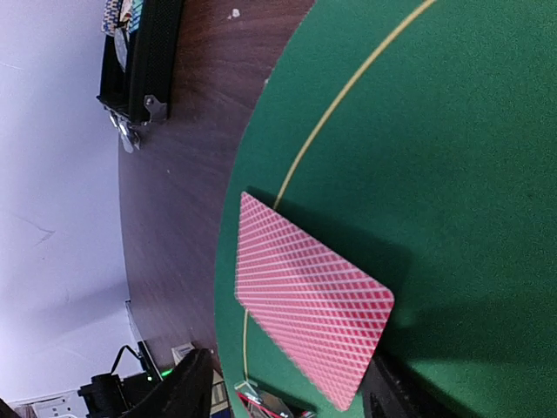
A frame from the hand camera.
what is distance of point (191, 119) to the camera
[mm] No need to be exact. Tell me briefly.
Estimated at 187 mm.
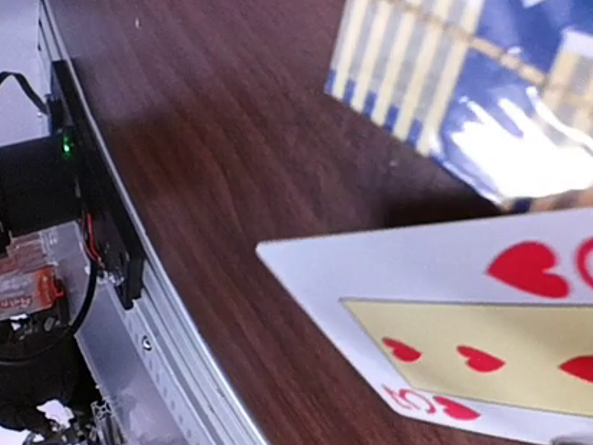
what is distance of point (471, 339) to the camera
[mm] No need to be exact. Tell me briefly.
Estimated at 80 mm.
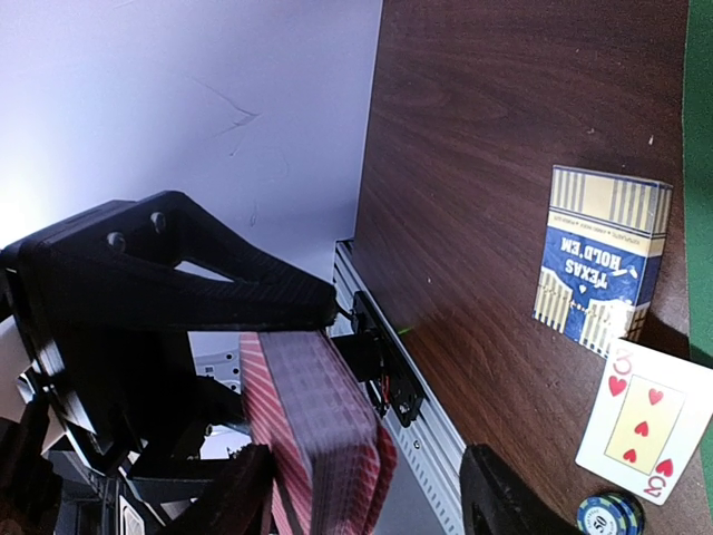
what is distance of point (91, 171) to the camera
[mm] No need to be exact. Tell me briefly.
Estimated at 427 mm.
